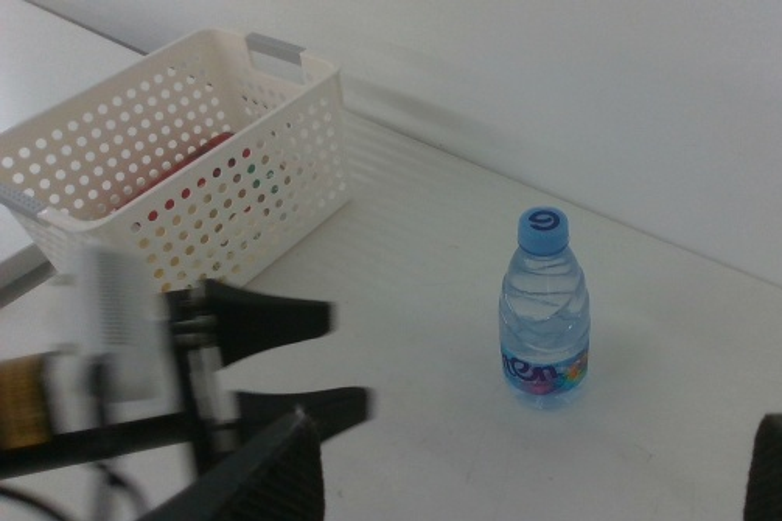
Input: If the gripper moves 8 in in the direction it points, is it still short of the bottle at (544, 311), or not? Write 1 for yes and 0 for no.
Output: 1
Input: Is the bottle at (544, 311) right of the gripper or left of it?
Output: Easy: right.
